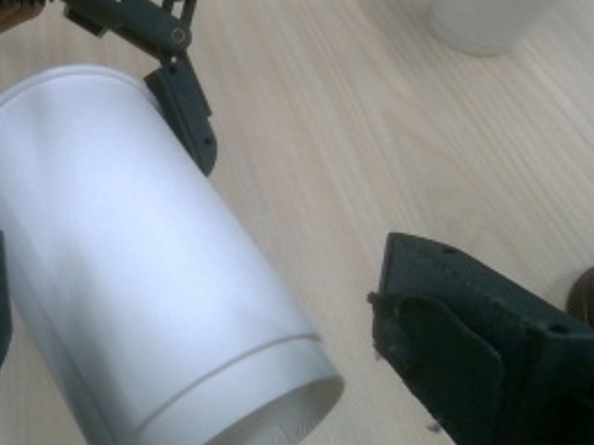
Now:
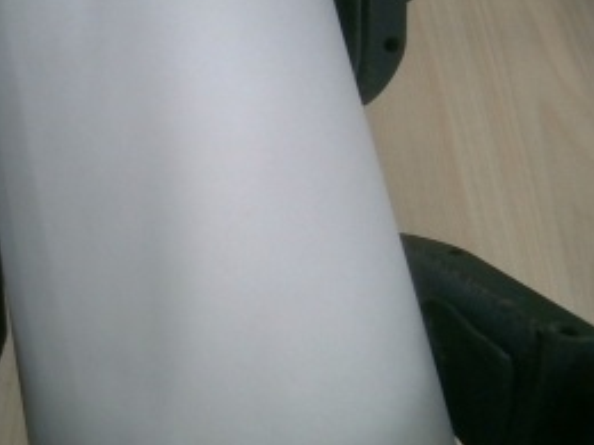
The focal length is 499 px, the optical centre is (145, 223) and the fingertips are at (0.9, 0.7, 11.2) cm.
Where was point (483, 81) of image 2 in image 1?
[336, 103]
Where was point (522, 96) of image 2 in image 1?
[368, 109]
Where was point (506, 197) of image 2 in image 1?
[370, 187]
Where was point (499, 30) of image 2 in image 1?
[341, 63]
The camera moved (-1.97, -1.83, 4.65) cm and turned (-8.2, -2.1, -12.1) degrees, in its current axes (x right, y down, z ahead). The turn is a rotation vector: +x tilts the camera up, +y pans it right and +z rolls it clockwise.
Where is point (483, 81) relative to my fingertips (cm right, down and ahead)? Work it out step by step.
In image 1: (336, 103)
Lens distortion: small
Corrected for the turn = (336, 103) rotated by (8.2, 2.1, 12.1) degrees = (395, 70)
Disparity in x = 395 - 483 = -88 px
Pixels from centre = 395 - 145 = 250 px
Depth = (focal length × move right - pixels from centre × move ahead) / disparity = (499 × (-1.97) - 250 × 4.65) / (-88) = (-983.03 - 1162.5) / (-88) = -2145.53 / (-88) = 24.4 cm
Right of the camera ≈ 16.8 cm
Down from the camera ≈ -7.0 cm
From the fingertips = (right, down, depth) - fingertips = (16.8, -7.0, 24.4) - (0.9, 0.7, 11.2) = (15.9, -7.7, 13.2) cm
Between the fingers? no
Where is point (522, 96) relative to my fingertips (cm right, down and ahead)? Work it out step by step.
In image 1: (368, 109)
Lens distortion: small
Corrected for the turn = (368, 109) rotated by (8.2, 2.1, 12.1) degrees = (427, 84)
Disparity in x = 427 - 522 = -95 px
Pixels from centre = 427 - 145 = 282 px
Depth = (focal length × move right - pixels from centre × move ahead) / disparity = (499 × (-1.97) - 282 × 4.65) / (-95) = (-983.03 - 1311.3) / (-95) = -2294.33 / (-95) = 24.2 cm
Right of the camera ≈ 18.5 cm
Down from the camera ≈ -6.2 cm
From the fingertips = (right, down, depth) - fingertips = (18.5, -6.2, 24.2) - (0.9, 0.7, 11.2) = (17.6, -6.9, 13.0) cm
Between the fingers? no
